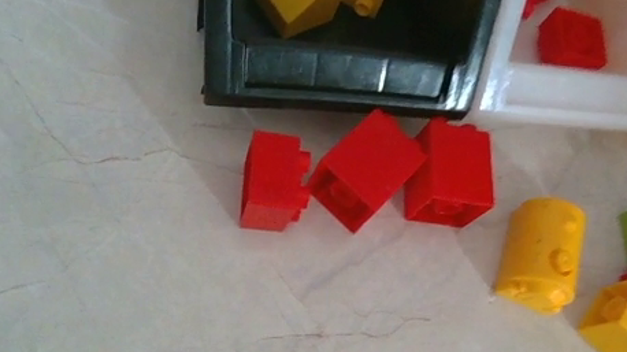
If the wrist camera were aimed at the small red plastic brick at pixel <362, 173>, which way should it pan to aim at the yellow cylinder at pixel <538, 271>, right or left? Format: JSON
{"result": "right"}
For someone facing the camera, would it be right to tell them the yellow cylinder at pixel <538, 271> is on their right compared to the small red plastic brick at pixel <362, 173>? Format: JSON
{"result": "no"}
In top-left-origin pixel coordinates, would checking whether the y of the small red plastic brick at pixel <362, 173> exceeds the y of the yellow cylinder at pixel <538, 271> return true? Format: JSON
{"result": "no"}
